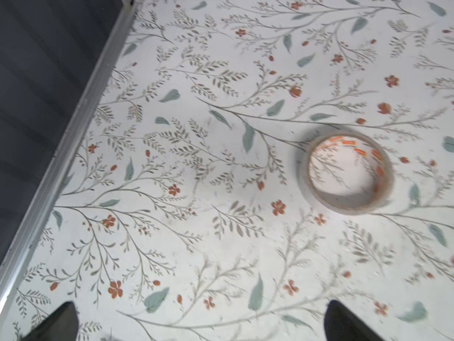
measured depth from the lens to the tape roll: 11.3 in
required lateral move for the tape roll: right
